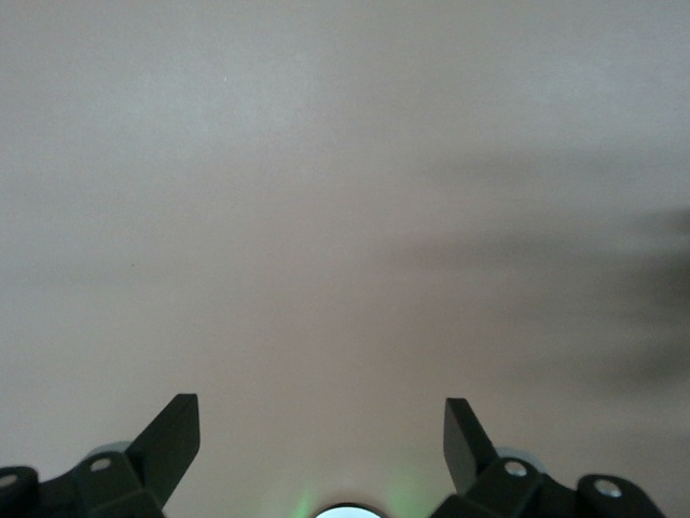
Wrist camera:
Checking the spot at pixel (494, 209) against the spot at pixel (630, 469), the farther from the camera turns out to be the spot at pixel (630, 469).
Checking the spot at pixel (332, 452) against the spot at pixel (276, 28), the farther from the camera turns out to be the spot at pixel (332, 452).
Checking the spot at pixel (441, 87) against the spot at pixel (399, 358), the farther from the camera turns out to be the spot at pixel (399, 358).
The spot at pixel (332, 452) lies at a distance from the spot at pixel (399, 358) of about 7.4 in.
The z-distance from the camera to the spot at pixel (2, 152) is 20.1 in.
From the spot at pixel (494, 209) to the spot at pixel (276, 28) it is 12.8 in.
